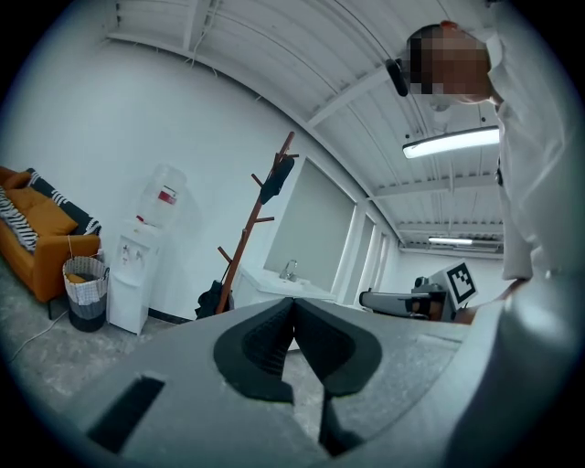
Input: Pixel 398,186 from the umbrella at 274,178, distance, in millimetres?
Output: 2749
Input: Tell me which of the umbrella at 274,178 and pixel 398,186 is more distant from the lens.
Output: pixel 398,186
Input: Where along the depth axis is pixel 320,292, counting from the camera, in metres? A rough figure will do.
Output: 1.50
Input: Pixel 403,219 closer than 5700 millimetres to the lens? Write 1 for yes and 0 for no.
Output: 1
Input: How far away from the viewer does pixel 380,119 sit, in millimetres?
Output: 1291
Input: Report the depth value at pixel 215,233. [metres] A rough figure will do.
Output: 1.22
